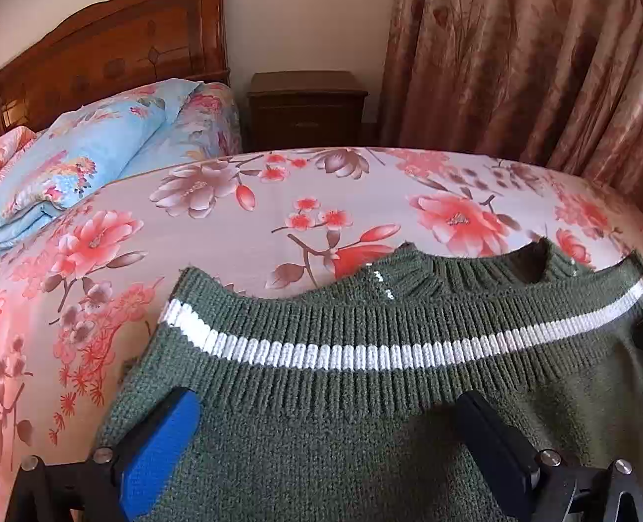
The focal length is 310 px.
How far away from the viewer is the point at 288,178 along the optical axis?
237 millimetres

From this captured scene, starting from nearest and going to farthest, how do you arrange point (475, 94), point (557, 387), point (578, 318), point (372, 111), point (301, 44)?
point (557, 387) → point (578, 318) → point (475, 94) → point (301, 44) → point (372, 111)

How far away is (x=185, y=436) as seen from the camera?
0.09 metres

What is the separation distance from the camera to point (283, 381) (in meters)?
0.11

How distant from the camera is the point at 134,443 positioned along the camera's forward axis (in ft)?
0.21

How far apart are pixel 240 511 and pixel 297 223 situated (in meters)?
0.17

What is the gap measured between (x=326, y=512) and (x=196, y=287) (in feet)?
0.34

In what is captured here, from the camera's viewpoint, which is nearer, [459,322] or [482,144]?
[459,322]

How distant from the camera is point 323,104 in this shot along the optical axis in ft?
3.65

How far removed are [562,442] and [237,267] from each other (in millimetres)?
195

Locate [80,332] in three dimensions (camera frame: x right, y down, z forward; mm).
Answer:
(-149, 38, 141)

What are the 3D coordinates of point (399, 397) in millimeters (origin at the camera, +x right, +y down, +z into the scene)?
(30, 53, 107)

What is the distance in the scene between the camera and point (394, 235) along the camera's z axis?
198 millimetres

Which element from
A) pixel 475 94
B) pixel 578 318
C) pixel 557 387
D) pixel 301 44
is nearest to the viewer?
pixel 557 387

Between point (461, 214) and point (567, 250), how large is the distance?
0.11m

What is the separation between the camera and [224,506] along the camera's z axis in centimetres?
7.7

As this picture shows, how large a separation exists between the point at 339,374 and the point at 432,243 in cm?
12.1

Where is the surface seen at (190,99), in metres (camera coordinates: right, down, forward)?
(-0.493, -0.634, 0.971)

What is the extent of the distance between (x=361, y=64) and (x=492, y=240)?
1451 mm

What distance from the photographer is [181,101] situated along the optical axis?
0.91 metres

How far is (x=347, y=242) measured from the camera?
0.19 meters

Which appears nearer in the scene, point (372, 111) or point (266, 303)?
point (266, 303)

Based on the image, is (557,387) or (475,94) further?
(475,94)
